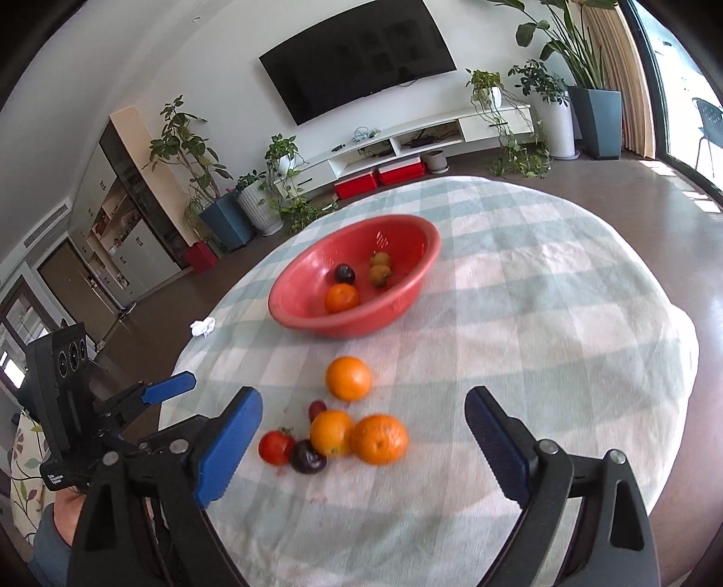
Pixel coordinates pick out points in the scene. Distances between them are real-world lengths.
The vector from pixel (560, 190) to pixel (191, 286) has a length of 324.7 cm.
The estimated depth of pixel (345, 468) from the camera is 18.7 cm.
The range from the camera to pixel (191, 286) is 252.5 cm.
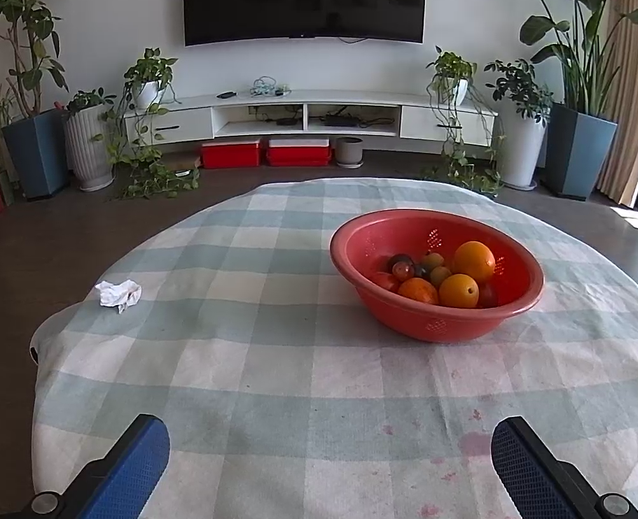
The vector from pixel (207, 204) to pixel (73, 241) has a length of 67.4 cm.
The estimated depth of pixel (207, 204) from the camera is 182.9 cm.
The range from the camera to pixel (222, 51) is 205.7 cm.
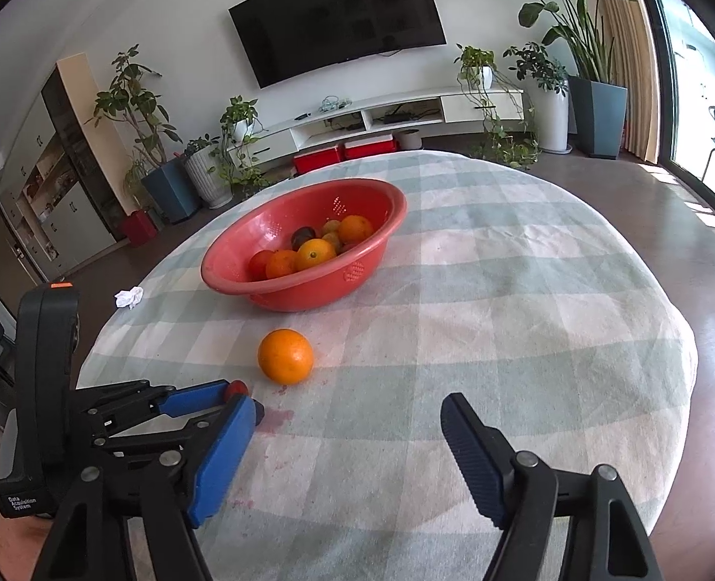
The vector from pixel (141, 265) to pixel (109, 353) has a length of 215.5 cm.
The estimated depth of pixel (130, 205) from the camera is 237.4 cm.
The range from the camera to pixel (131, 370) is 26.7 cm.
